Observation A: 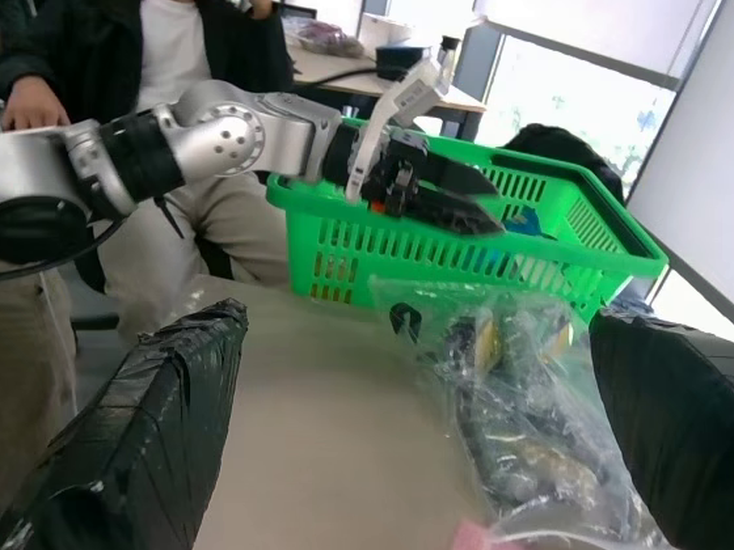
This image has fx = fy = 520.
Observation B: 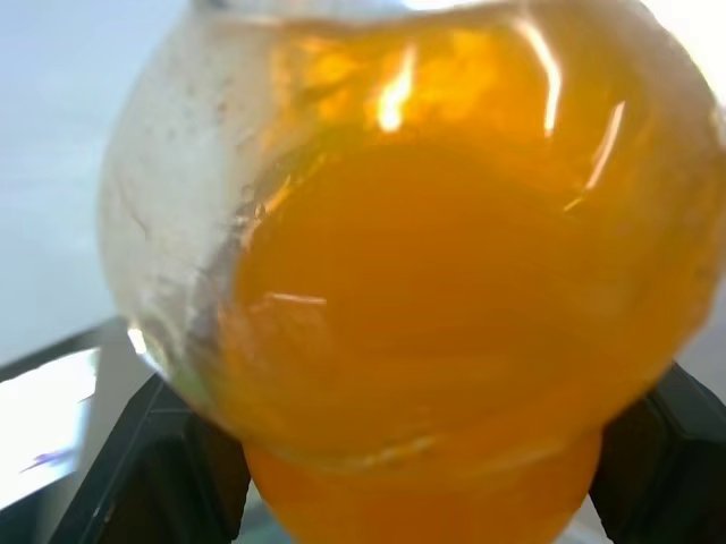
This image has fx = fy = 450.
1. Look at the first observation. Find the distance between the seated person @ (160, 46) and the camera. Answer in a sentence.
From the lens, the seated person @ (160, 46) is about 1.183 metres away.
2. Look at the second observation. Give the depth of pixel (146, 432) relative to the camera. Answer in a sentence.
From the lens, pixel (146, 432) is about 0.064 metres away.
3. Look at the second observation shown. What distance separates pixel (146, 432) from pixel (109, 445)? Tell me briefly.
Straight-line distance, pixel (146, 432) to pixel (109, 445): 0.005 metres.
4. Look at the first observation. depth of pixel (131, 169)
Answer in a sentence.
From where the picture was taken, pixel (131, 169) is about 0.359 metres away.
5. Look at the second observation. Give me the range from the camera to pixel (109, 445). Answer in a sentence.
From the lens, pixel (109, 445) is about 0.063 metres away.
